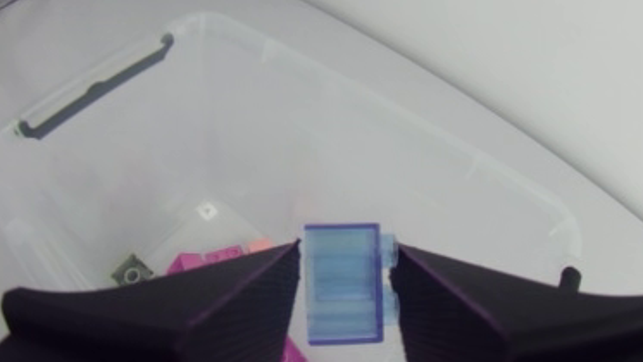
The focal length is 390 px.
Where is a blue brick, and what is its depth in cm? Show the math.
Pixel: (343, 283)
Edge pixels: (307, 285), (381, 283)
Size in the image = √((381 − 307)² + (285 − 283)²) = 74 px
Real size ≈ 2.0 cm
Depth = focal length × real size / size in the image = 390 × 2.0 / 74 = 10.5 cm
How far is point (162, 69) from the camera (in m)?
0.24
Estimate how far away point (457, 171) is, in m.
0.21
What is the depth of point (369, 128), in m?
0.23
